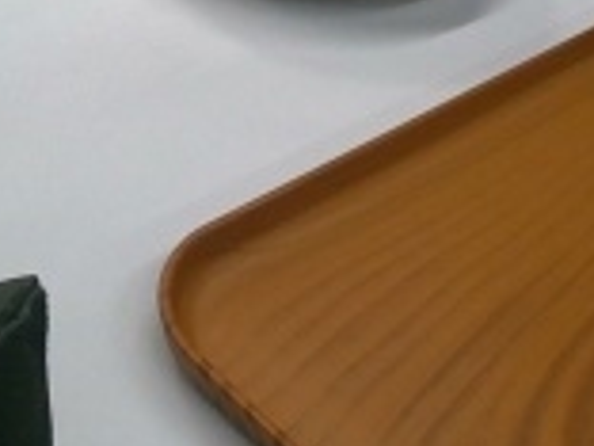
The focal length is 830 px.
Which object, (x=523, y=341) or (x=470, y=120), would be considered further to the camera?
(x=470, y=120)

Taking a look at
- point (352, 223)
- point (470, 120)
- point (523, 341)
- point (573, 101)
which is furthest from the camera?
point (573, 101)

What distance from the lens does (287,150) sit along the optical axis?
11.19 inches

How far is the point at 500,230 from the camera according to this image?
0.26 metres

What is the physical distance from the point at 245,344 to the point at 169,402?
0.03m

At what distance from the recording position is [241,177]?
10.61 inches

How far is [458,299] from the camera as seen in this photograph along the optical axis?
237mm

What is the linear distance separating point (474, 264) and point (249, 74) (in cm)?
11.9

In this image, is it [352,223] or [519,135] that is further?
[519,135]

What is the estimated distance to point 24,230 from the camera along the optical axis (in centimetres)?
23.6

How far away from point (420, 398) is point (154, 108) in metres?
0.14

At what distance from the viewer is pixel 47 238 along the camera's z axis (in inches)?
9.27

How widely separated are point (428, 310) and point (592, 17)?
22.9 cm

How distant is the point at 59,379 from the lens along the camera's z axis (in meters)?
0.20

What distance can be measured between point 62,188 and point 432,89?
15.1 cm

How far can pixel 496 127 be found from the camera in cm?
31.0

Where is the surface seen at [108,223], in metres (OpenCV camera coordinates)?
(-0.056, 0.000, 0.244)

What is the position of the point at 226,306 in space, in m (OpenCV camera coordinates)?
(-0.019, 0.023, 0.221)

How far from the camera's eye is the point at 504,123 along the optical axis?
0.31 metres

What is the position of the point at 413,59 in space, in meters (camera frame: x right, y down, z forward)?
(0.046, -0.065, 0.344)

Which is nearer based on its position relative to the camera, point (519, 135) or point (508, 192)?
point (508, 192)

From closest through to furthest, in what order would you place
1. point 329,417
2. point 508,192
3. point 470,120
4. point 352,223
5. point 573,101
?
point 329,417, point 352,223, point 508,192, point 470,120, point 573,101
